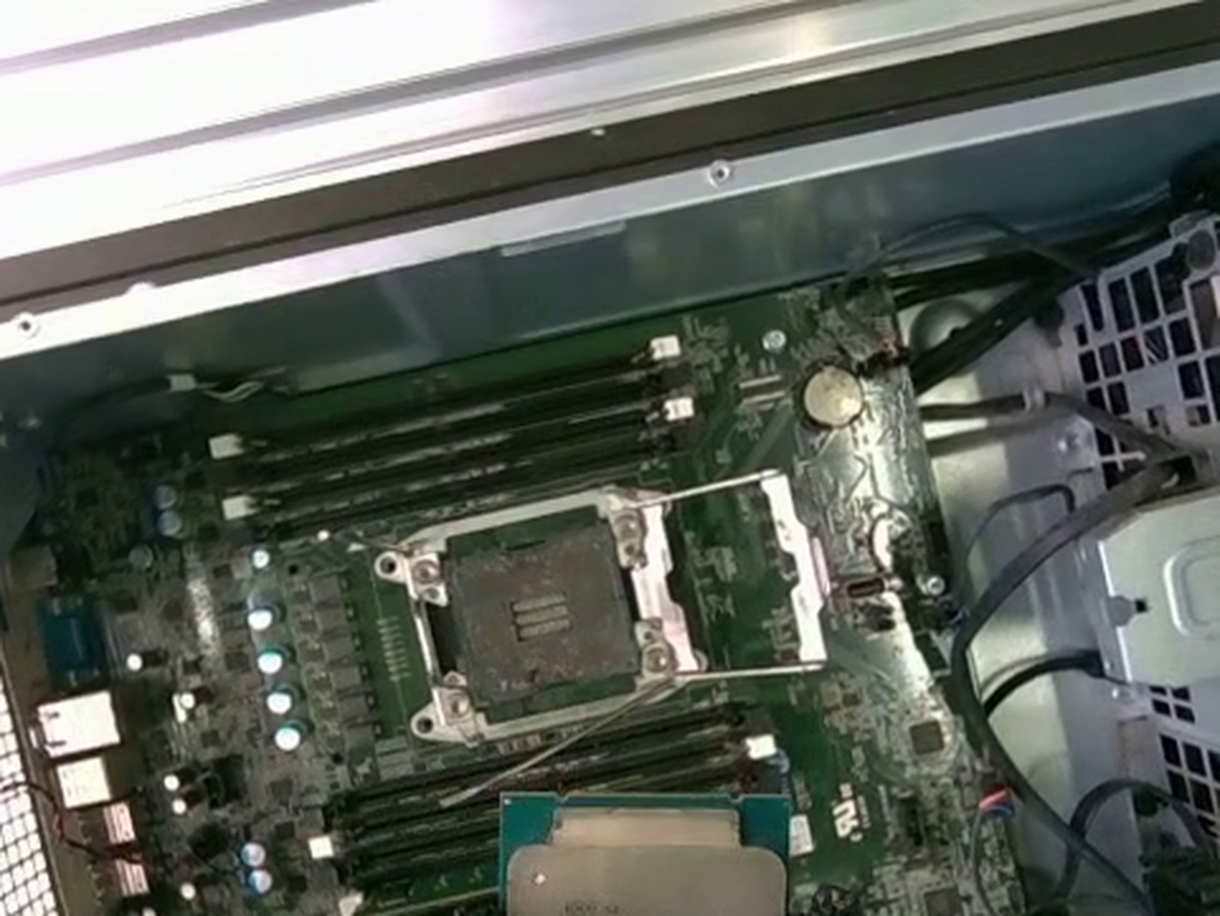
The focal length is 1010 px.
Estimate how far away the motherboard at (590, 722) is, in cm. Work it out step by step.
True size ≈ 27.8 cm
Endpoints: (130, 805), (929, 662)
Size in the image = √((929 − 130)² + (805 − 662)²) = 812 px
Distance from the camera = focal length × true size / size in the image = 1010 × 27.8 / 812 = 34.6 cm
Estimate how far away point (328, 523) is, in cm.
34.3
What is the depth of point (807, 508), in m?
0.349
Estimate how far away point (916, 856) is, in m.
0.352
